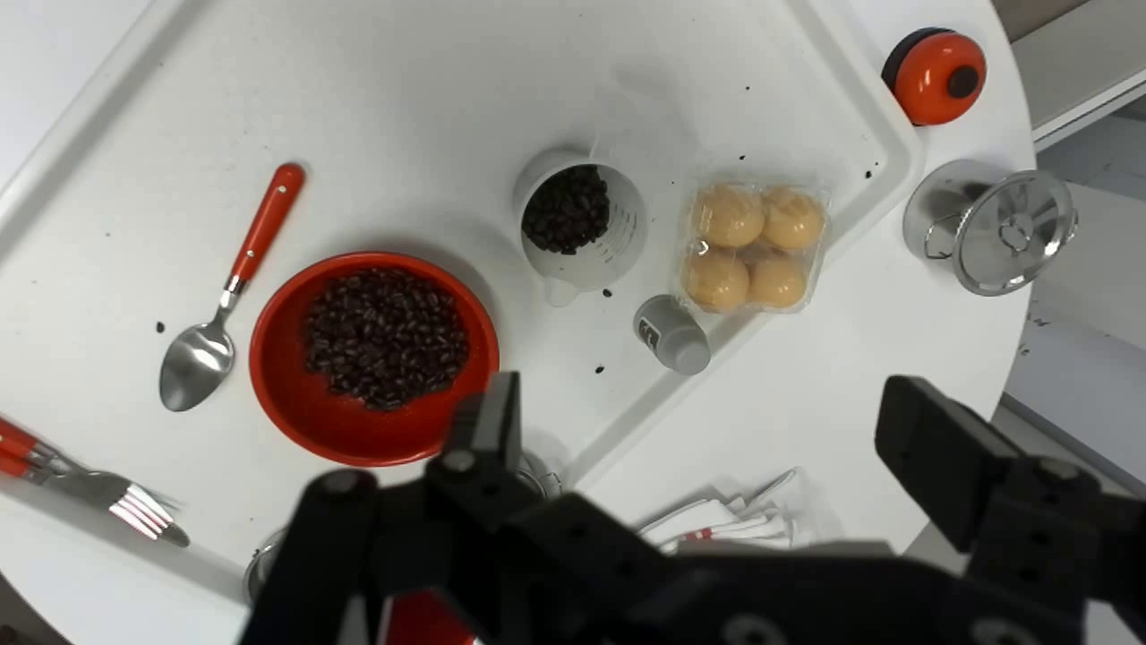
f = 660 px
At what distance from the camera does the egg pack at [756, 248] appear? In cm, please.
About 50.2 cm from the camera.
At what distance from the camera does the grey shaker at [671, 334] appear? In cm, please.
About 50.4 cm from the camera.
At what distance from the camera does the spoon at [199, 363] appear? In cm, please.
About 47.3 cm from the camera.
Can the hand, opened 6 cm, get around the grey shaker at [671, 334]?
yes
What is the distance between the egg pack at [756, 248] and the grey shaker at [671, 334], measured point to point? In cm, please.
I get 9.2 cm.
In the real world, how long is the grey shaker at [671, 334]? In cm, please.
7.4 cm, roughly.
